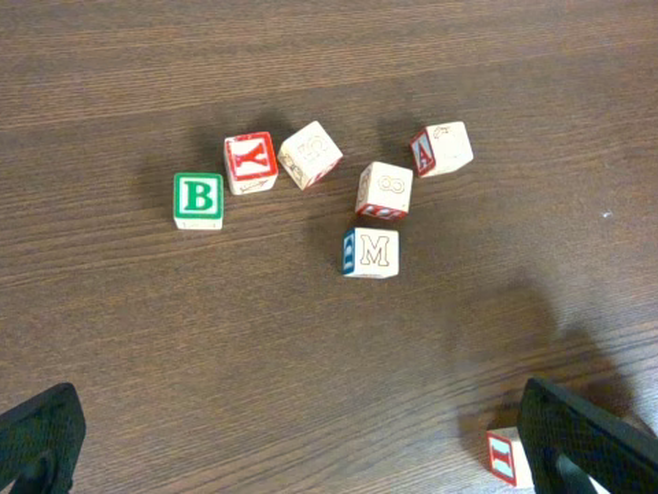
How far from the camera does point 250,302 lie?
0.997 ft

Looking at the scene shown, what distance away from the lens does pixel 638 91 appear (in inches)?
16.60

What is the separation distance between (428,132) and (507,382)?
7.66 inches

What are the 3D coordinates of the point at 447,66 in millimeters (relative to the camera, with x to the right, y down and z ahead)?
(98, -151, 377)

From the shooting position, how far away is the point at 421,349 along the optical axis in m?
0.328

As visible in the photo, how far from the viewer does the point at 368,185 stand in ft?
1.020

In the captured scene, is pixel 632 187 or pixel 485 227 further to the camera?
pixel 632 187

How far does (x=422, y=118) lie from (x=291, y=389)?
232mm

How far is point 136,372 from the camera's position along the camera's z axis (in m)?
0.279

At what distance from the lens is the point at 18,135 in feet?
0.938

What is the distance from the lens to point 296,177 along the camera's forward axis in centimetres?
31.6

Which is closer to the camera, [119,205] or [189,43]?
[119,205]

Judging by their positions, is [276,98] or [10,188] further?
[276,98]

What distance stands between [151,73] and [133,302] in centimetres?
16.5

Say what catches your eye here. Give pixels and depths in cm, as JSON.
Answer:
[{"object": "red-trimmed cube", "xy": [506, 454], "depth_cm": 31.1}]

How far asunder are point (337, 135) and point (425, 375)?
7.46 inches

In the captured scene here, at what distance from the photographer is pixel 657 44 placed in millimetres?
438

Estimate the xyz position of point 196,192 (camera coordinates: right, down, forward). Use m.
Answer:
(-0.084, -0.034, 0.276)
